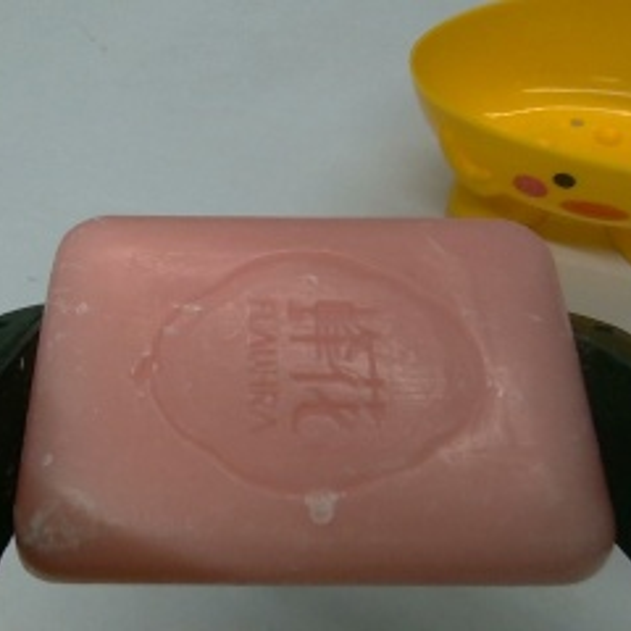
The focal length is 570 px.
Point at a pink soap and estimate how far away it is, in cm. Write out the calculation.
Position in the image: (308, 416)
Opposite edges: (32, 400), (584, 400)
Apparent size = 584 − 32 = 552 px
Actual size ≈ 7.2 cm
Distance from the camera = focal length × actual size ÷ apparent size = 570 × 7.2 ÷ 552 = 7.4 cm
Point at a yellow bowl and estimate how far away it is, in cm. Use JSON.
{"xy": [613, 106], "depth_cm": 18.6}
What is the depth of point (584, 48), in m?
0.184
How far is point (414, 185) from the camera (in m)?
0.225
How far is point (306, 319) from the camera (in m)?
0.076
